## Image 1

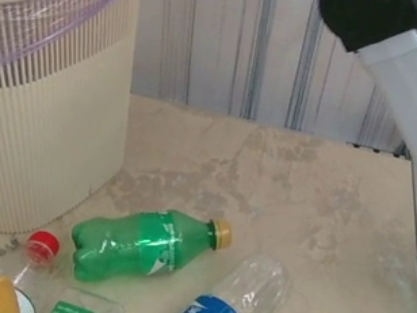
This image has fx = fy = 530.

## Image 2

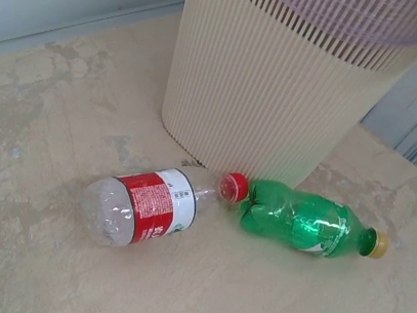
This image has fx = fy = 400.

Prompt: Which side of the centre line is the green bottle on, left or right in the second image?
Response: Right

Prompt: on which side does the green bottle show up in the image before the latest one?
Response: Left

